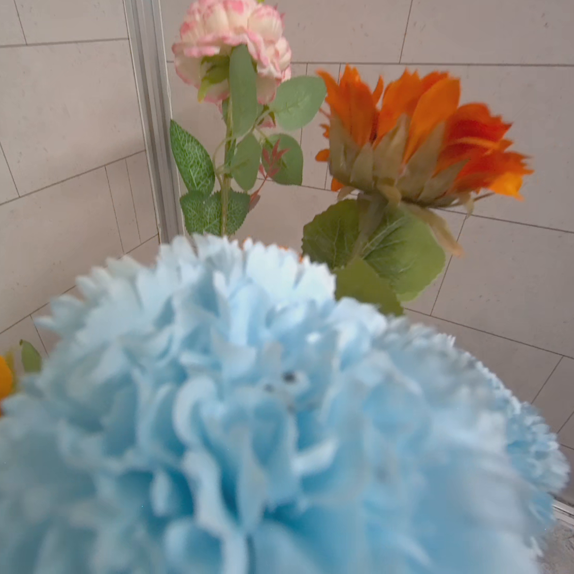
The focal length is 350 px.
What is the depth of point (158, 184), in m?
0.547
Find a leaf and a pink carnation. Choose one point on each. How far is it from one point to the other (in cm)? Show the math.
Leaf: at (194, 164), depth ≈ 22.9 cm
Pink carnation: at (225, 22), depth ≈ 20.3 cm
Gap across the image ≈ 7.4 cm
Depth gap = 22.9 - 20.3 = 2.6 cm
Straight-line distance = √(gap across the image² + depth gap²) = √(7.4² + 2.6²) = 7.8 cm
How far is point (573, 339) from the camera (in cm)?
37.7
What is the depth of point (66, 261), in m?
0.457
